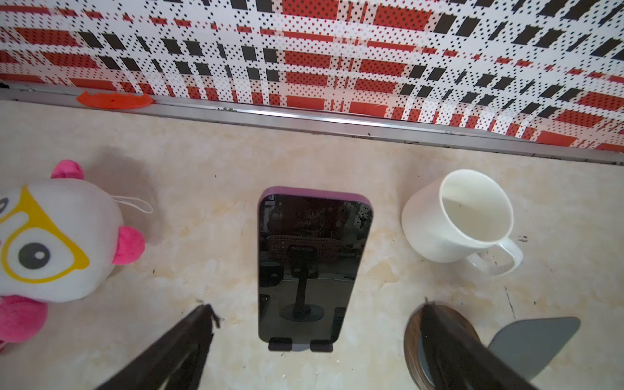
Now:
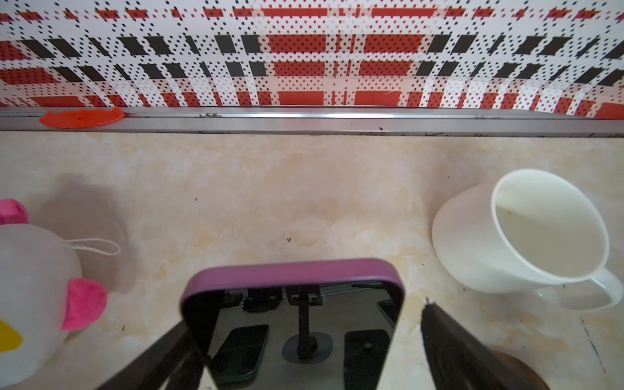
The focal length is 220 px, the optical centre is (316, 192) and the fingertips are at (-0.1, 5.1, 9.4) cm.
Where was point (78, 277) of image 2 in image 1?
[124, 225]
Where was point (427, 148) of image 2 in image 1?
[404, 152]
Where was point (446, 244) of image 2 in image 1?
[411, 224]
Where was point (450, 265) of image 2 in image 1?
[413, 241]
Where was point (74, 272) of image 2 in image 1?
[120, 221]
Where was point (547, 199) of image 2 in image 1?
[481, 193]
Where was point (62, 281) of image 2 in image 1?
[114, 225]
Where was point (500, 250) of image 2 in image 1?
[443, 222]
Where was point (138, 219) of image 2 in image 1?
[166, 188]
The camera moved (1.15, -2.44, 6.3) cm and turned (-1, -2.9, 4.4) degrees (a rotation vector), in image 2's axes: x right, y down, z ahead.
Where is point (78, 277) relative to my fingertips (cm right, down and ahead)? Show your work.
Match in image 1: (124, 225)
Lens distortion: small
Corrected for the turn = (124, 225) rotated by (1, 2.9, -4.4) degrees = (146, 233)
Shift in x = 146 - 78 = 68 px
Pixels from centre = 146 - 316 = -170 px
Depth = (focal length * move right - pixels from centre * move ahead) / shift = (220 * 1.15 - (-170) * 6.3) / 68 = (253 - (-1071)) / 68 = 1324 / 68 = 19.5 cm
Right of the camera ≈ -21.2 cm
Down from the camera ≈ 7.0 cm
Offset = (right, down, depth) - fingertips = (-21.2, 7.0, 19.5) - (-0.1, 5.1, 9.4) = (-21.1, 1.9, 10.1) cm
If I closed now, would that point be between the fingertips? no
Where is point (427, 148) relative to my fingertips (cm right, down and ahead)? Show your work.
Match in image 1: (404, 152)
Lens distortion: small
Corrected for the turn = (404, 152) rotated by (1, 2.9, -4.4) degrees = (414, 140)
Shift in x = 414 - 427 = -13 px
Pixels from centre = 414 - 316 = 98 px
Depth = (focal length * move right - pixels from centre * move ahead) / shift = (220 * 1.15 - 98 * 6.3) / (-13) = (253 - 617.4) / (-13) = -364.4 / (-13) = 28.0 cm
Right of the camera ≈ 14.2 cm
Down from the camera ≈ -5.3 cm
Offset = (right, down, depth) - fingertips = (14.2, -5.3, 28.0) - (-0.1, 5.1, 9.4) = (14.3, -10.4, 18.6) cm
If I closed now, would that point be between the fingertips? no
